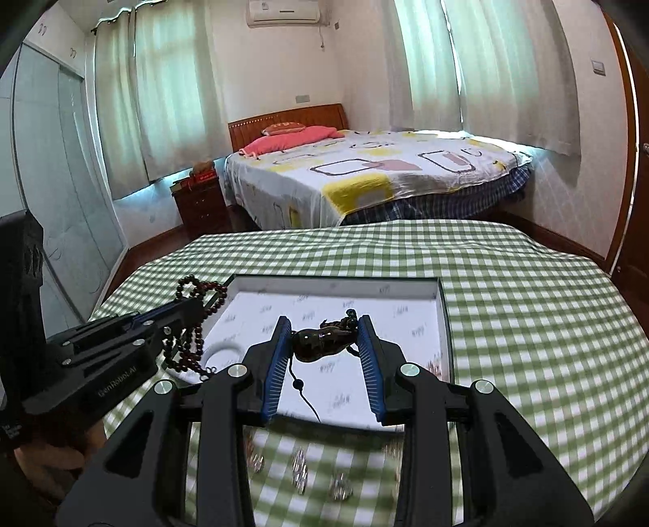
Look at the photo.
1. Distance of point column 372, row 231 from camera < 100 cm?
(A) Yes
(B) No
A
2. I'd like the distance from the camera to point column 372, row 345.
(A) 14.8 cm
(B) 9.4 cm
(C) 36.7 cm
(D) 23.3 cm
B
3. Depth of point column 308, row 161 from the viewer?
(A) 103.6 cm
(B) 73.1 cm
A
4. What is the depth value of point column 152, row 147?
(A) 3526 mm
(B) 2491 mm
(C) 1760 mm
C
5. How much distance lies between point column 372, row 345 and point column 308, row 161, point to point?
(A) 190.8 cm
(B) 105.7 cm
B
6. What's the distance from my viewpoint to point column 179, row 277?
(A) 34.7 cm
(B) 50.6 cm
B
